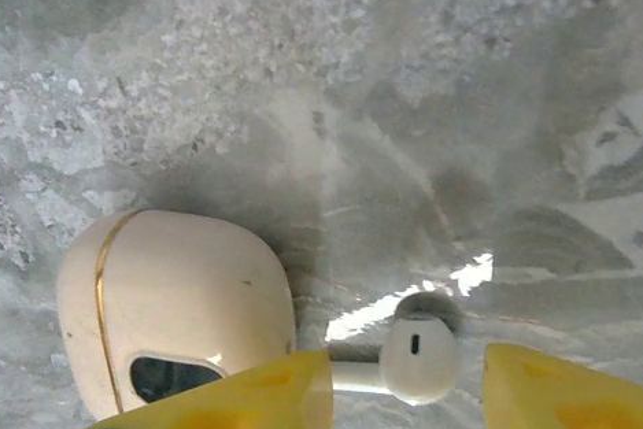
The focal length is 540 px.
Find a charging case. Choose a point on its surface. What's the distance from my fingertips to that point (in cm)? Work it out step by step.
Where the fingertips would meet: pixel (408, 372), depth: about 9.4 cm
Charging case: pixel (176, 296), depth: about 9.5 cm
Ahead = object depth - fingertip depth = 9.5 - 9.4 = 0.1 cm
Right of the fingertips: about -4.1 cm
Down from the fingertips: about -1.3 cm
Straight-line distance = sqrt(ahead^2 + right^2 + down^2) = sqrt(0.1^2 + (-4.1)^2 + (-1.3)^2) = 4.3 cm
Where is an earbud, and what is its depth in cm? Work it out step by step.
Pixel: (417, 369)
Edges: (396, 321), (396, 395)
Size in the image = 395 - 321 = 74 px
Real size: about 1.4 cm
Distance from the camera = focal length * real size / size in the image = 540 * 1.4 / 74 = 10.2 cm
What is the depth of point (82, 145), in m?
0.110
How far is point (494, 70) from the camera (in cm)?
8.8
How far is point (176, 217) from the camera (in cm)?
10.4
